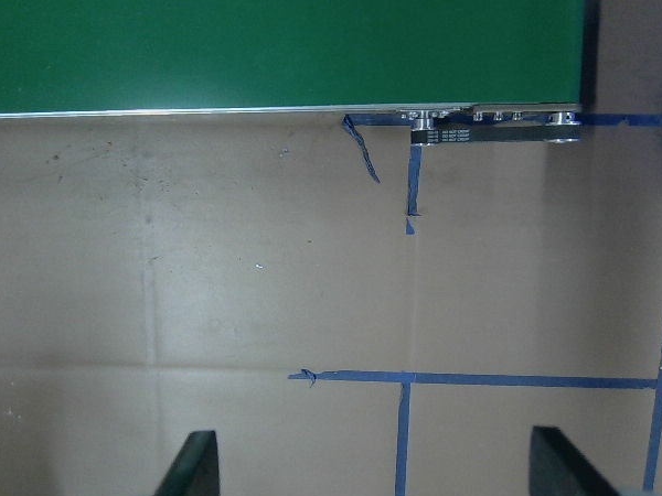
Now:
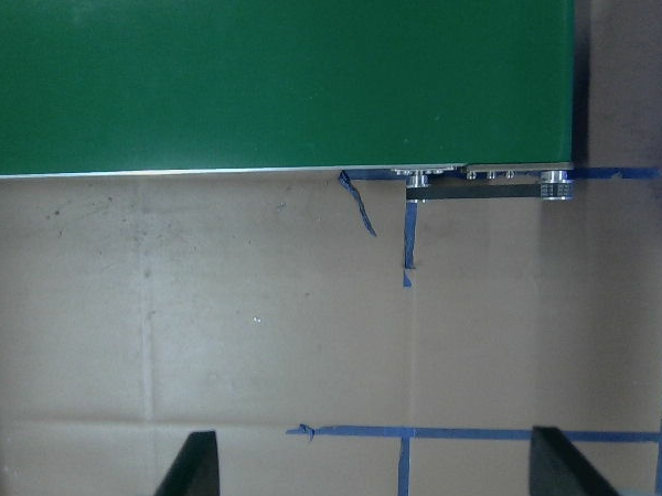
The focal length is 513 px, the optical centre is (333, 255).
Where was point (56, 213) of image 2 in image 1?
[55, 157]
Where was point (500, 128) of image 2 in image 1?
[508, 67]
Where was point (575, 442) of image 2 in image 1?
[573, 389]
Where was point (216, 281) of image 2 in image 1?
[218, 227]
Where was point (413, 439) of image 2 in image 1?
[413, 384]
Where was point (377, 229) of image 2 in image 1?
[381, 176]
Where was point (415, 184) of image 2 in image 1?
[420, 127]
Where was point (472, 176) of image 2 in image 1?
[479, 118]
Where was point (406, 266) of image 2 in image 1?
[409, 212]
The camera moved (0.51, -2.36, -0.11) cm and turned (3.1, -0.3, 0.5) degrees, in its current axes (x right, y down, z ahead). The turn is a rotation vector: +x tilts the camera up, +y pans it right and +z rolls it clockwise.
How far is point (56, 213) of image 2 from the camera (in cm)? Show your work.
In image 1: (55, 157)
Lens distortion: small
Without the rotation = (55, 157) rotated by (-3.1, 0.3, -0.5) degrees = (60, 188)
Shift in y = 188 - 213 = -25 px
Pixels from centre = 188 - 255 = -67 px
Depth = (focal length * move down - pixels from centre * move ahead) / shift = (513 * (-2.36) - (-67) * (-0.11)) / (-25) = (-1210.68 - 7.37) / (-25) = -1218.05 / (-25) = 48.7 cm
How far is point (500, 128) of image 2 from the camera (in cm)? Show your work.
In image 1: (508, 67)
Lens distortion: small
Without the rotation = (508, 67) rotated by (-3.1, 0.3, -0.5) degrees = (506, 96)
Shift in y = 96 - 128 = -32 px
Pixels from centre = 96 - 255 = -159 px
Depth = (focal length * move down - pixels from centre * move ahead) / shift = (513 * (-2.36) - (-159) * (-0.11)) / (-32) = (-1210.68 - 17.49) / (-32) = -1228.17 / (-32) = 38.4 cm
